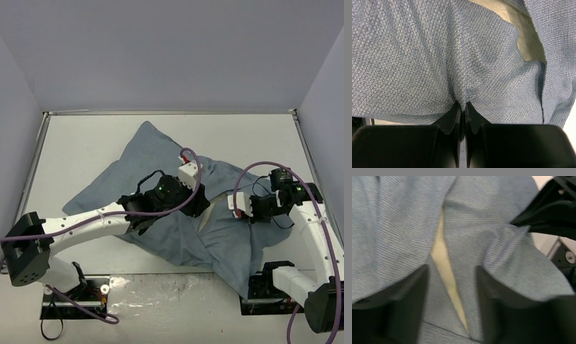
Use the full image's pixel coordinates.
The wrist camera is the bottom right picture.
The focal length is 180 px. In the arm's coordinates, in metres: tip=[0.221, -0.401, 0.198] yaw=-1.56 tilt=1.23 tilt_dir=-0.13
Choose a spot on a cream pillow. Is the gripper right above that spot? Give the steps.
Cream pillow: at (444, 259)
Going straight down, the gripper lands at: (432, 277)
Offset right in the picture ≈ 0.016 m
Offset up in the picture ≈ 0.025 m
Picture right, in the arm's axes = (cos(yaw), sin(yaw)) = (cos(-1.56), sin(-1.56)) = (0.011, -1.000)
Picture up, in the arm's axes = (-sin(yaw), cos(yaw)) = (1.000, 0.011)
Move = offset right × picture right + offset up × picture up = 0.016 × (0.011, -1.000) + 0.025 × (1.000, 0.011) = (0.025, -0.016) m
Goal = tip + move = (0.221, -0.401) + (0.025, -0.016) = (0.246, -0.417) m
Length of the move = √(0.025² + (-0.016)²) = 0.030 m
Lined up (within 0.02 m)? 0.030 ≥ 0.02, so no
